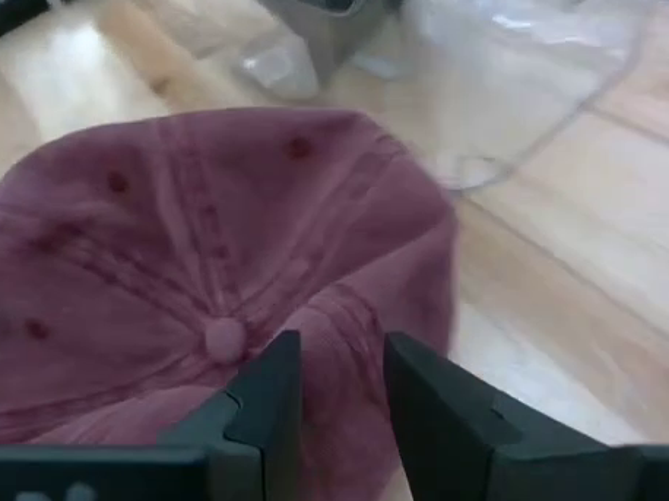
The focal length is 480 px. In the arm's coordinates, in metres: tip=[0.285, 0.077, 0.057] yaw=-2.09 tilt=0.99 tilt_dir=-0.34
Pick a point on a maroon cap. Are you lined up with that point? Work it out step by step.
Maroon cap: pixel (181, 234)
Going straight down, the gripper lands at: (358, 377)
Gap right in the image ~ -0.062 m
Gap up in the image ~ 0.062 m
Image right, in the arm's axes = (cos(yaw), sin(yaw)) = (cos(-2.09), sin(-2.09)) = (-0.496, -0.868)
Image up, in the arm's axes = (-sin(yaw), cos(yaw)) = (0.868, -0.496)
Move = gap right * image right + gap up * image up = -0.062 * (-0.496, -0.868) + 0.062 * (0.868, -0.496) = (0.085, 0.023) m
Target = tip + move = (0.285, 0.077) + (0.085, 0.023) = (0.370, 0.100) m
Distance to move = sqrt(0.085**2 + 0.023**2) = 0.088 m
Lined up (within 0.02 m)? 0.088 >= 0.02, so no
